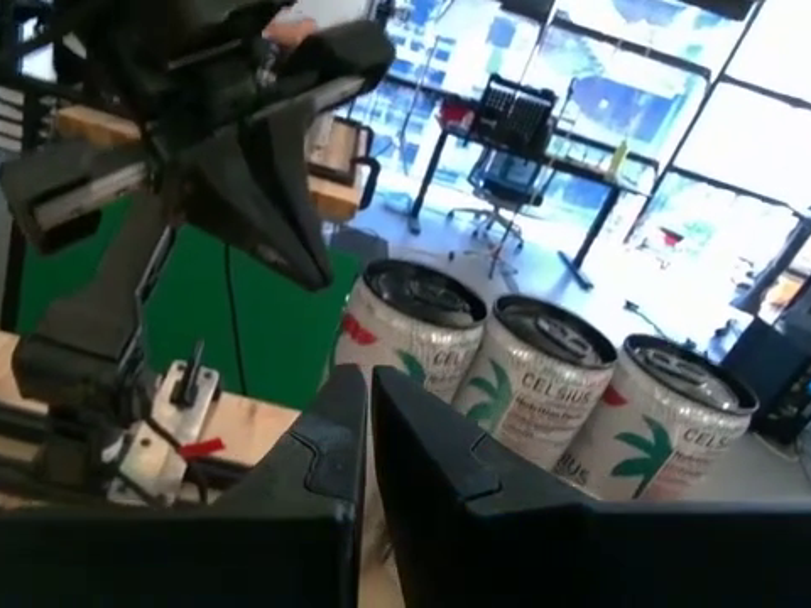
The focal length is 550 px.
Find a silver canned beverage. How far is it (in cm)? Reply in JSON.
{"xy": [538, 377], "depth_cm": 21.1}
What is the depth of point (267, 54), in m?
0.235
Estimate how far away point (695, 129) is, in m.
3.734
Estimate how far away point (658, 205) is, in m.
3.878
